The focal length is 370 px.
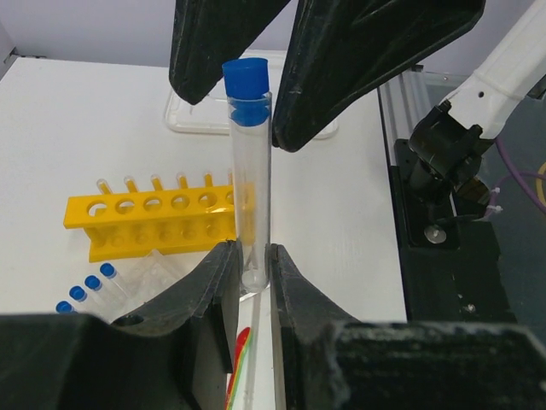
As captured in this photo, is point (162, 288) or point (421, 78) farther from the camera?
point (421, 78)

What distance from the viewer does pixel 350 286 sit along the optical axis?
0.478 meters

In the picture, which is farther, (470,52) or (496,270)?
(470,52)

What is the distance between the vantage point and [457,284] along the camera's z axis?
0.485m

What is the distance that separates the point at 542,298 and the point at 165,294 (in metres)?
0.549

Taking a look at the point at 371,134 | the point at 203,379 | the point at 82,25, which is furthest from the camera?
the point at 82,25

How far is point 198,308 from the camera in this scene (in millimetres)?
80

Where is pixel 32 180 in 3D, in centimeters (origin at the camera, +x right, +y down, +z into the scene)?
(-36.2, -3.6, 54.6)

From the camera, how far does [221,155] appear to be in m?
0.590

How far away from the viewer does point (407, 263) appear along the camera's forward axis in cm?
49.8

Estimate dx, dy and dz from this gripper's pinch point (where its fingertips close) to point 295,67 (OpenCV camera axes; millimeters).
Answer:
(14, -55, -49)

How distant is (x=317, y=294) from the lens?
0.091 meters

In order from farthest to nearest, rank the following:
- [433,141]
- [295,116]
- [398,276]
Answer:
[398,276], [433,141], [295,116]

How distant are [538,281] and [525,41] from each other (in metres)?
0.307

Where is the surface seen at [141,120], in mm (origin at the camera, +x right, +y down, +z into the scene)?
(-224, -142, 624)

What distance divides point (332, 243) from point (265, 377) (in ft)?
0.634

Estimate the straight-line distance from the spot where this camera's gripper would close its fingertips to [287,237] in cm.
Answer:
36.7

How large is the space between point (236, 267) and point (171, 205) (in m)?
0.320

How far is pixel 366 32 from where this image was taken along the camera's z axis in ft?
0.360

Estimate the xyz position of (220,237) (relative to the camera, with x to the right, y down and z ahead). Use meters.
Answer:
(-0.071, 0.044, 0.494)

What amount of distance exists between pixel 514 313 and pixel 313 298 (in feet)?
1.617

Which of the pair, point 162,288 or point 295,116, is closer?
point 295,116

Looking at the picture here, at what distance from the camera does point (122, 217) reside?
0.414 metres

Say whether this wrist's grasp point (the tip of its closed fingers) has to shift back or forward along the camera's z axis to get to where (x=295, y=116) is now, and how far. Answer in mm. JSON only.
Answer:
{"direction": "back", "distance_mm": 43}

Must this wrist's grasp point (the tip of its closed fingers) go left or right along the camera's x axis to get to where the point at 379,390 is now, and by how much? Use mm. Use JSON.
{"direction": "right", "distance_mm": 16}

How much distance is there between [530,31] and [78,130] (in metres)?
0.628

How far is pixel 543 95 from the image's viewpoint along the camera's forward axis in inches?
27.34
